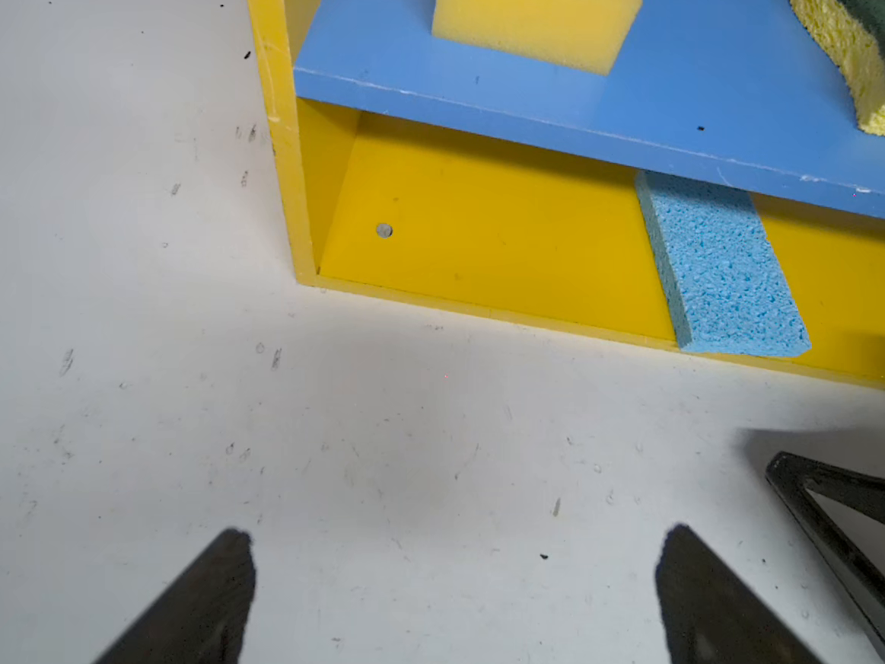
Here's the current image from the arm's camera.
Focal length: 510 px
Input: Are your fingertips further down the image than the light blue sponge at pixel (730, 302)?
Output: yes
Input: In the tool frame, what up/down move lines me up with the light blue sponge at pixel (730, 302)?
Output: 7.1 cm down
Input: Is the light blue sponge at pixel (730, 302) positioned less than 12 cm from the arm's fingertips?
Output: no
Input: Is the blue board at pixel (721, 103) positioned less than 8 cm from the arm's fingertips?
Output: no
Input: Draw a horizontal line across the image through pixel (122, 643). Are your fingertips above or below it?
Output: above
